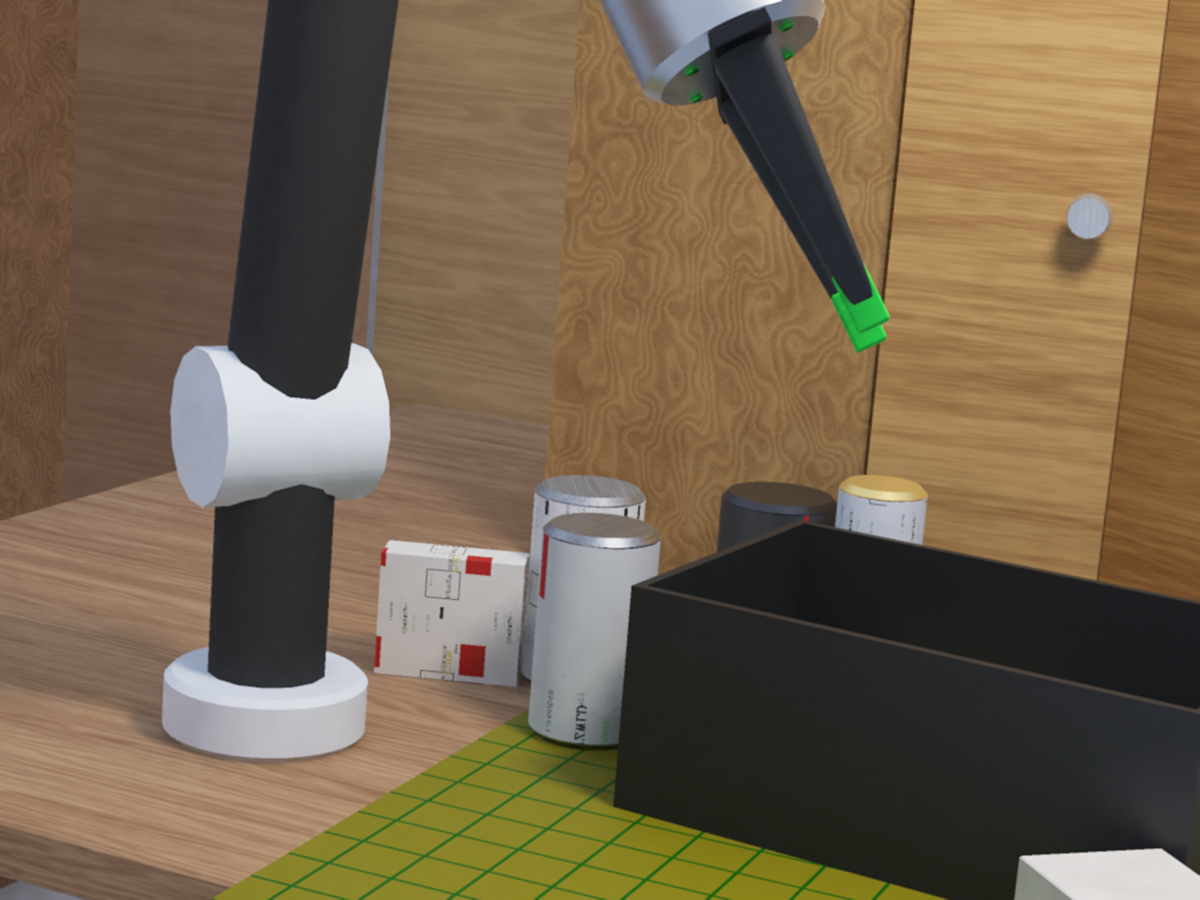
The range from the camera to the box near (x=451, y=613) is 1.46 m.
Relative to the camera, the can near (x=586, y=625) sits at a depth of 1.35 m.
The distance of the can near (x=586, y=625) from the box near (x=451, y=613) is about 0.14 m.
